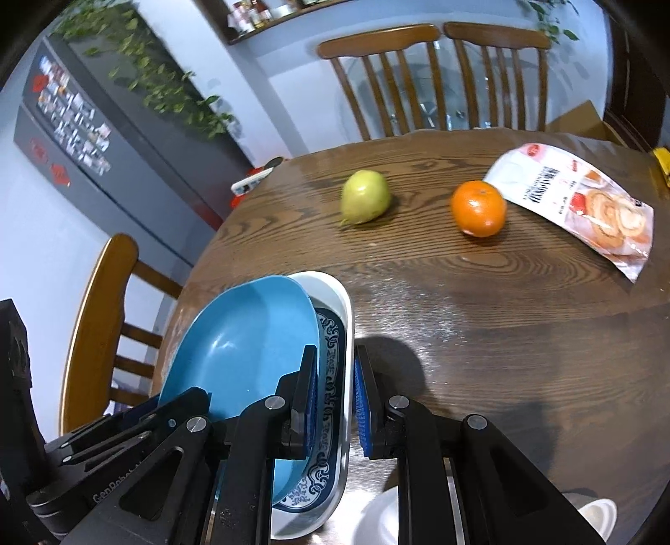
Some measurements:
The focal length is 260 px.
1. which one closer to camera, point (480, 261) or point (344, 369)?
point (344, 369)
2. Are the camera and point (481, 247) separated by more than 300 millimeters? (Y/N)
N
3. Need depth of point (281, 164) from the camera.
448 millimeters
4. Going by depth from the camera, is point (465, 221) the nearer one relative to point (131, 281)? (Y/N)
Y
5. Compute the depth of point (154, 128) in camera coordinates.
656 millimeters
